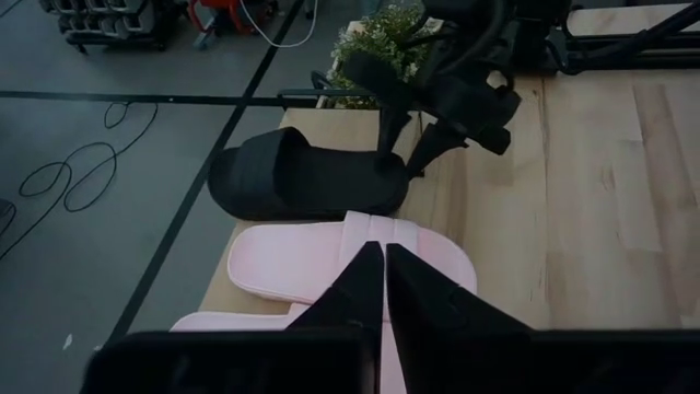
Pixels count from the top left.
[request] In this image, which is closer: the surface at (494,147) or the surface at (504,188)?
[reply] The surface at (494,147).
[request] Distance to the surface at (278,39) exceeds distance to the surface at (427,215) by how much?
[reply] Roughly 2.017 m.
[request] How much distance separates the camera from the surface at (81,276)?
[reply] Roughly 1.743 m.
